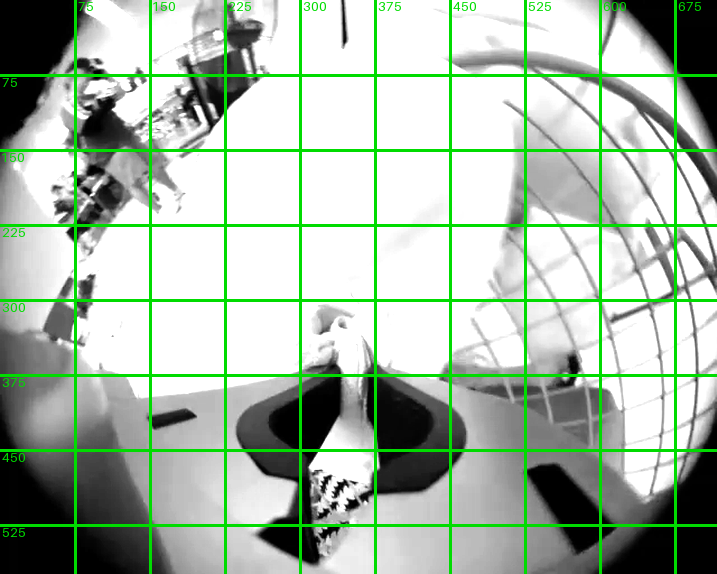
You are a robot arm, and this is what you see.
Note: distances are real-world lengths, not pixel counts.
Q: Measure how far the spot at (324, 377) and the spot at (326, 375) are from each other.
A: 0.3 cm.
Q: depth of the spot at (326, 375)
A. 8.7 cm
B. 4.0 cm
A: A.
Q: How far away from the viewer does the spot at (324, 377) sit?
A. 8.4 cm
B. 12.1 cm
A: A.
